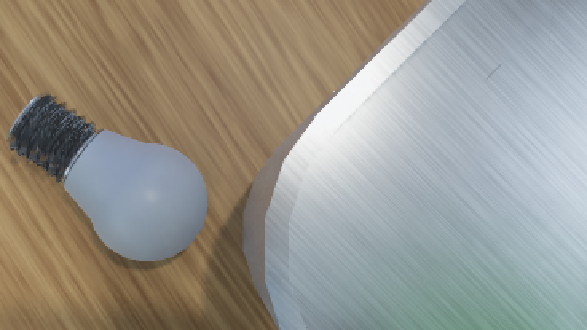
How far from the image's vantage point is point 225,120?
0.502 feet

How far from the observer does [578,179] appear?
15.8 centimetres

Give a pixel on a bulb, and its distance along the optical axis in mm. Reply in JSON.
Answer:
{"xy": [115, 179], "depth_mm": 129}

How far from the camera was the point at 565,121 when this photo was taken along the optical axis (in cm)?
15.9

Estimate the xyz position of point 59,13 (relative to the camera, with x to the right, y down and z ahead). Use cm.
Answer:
(-5.0, -3.2, 15.0)

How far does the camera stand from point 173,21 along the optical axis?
15.3 cm

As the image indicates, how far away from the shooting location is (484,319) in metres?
0.154

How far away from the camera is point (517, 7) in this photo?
15.9 cm

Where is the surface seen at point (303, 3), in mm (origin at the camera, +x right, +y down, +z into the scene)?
(2, -35, 156)

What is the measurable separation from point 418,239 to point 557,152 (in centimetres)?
3.6

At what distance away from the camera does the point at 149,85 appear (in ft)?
0.497

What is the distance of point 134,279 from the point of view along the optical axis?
5.86 inches

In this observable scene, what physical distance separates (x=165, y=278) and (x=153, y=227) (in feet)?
0.081
